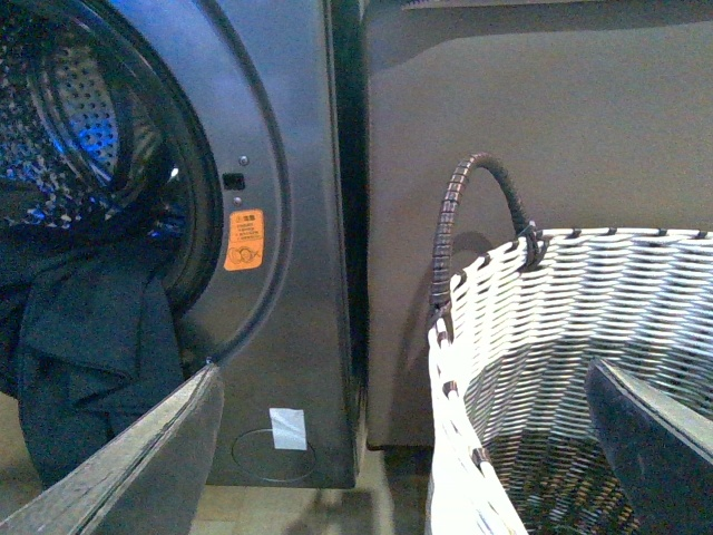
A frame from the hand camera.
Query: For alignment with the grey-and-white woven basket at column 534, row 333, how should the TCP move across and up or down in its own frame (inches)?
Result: right 6.3 inches, down 7.5 inches
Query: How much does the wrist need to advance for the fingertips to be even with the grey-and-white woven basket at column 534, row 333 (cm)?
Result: 26.0 centimetres
